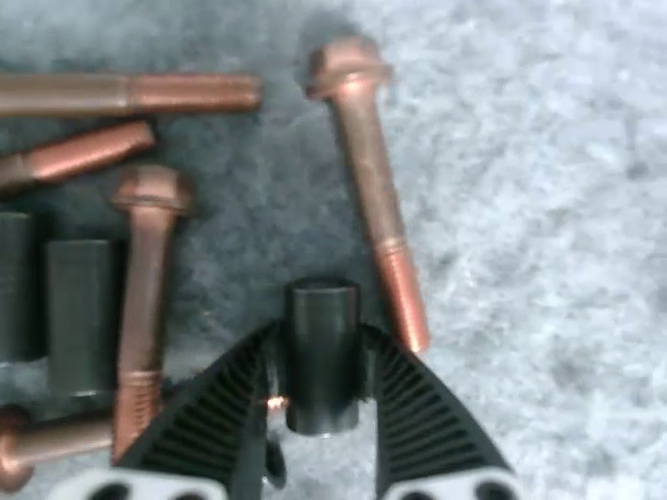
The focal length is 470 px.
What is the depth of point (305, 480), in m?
0.122
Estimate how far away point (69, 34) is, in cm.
10.7
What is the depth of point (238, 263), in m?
0.115
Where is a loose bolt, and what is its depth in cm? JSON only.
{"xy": [369, 188], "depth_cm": 10.5}
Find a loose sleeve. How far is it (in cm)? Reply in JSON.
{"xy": [75, 314], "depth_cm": 10.3}
